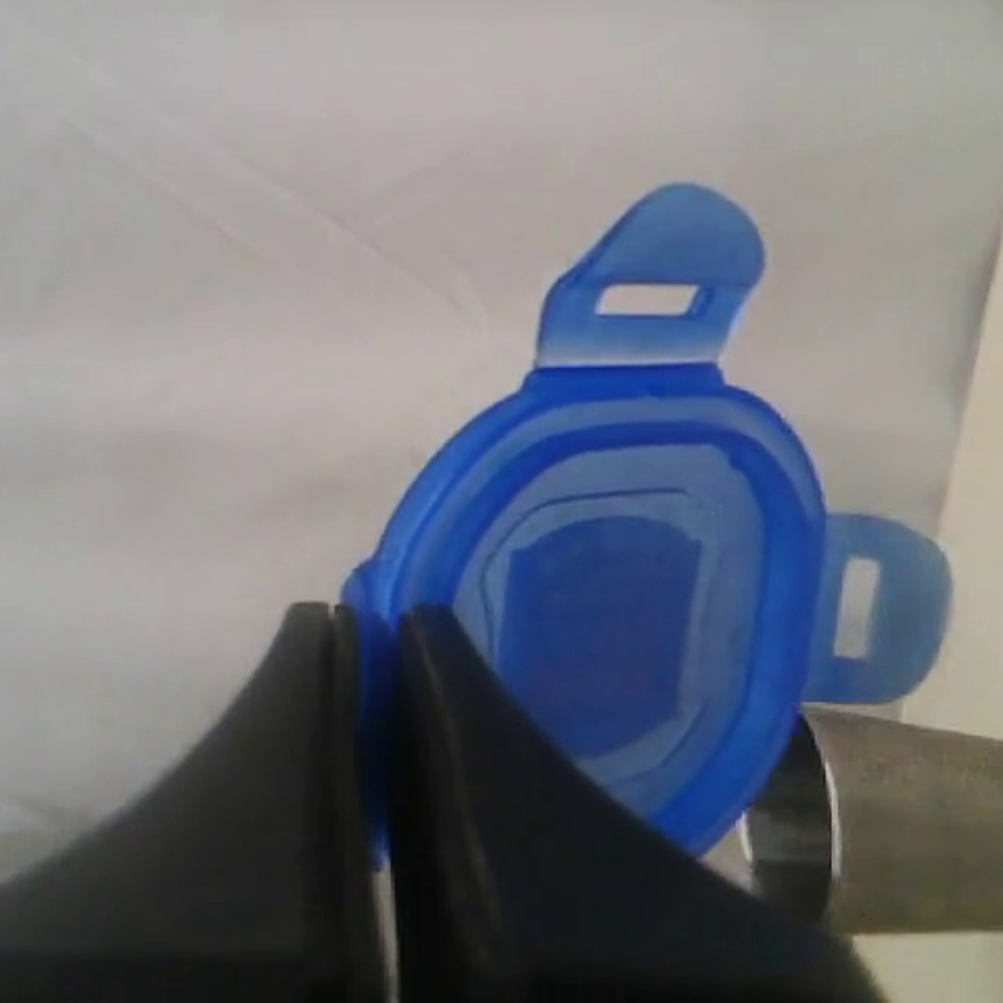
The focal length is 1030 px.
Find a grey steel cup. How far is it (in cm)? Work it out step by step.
Pixel: (912, 820)
Edges: (901, 724), (901, 932)
Size in pixels = 932 - 724 = 208 px
Physical size ~ 6.9 cm
Distance from the camera = focal length * physical size / size in pixels = 1030 * 6.9 / 208 = 34.2 cm
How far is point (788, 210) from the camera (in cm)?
48.4
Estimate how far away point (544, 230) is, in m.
0.486
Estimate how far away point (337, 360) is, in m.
0.501
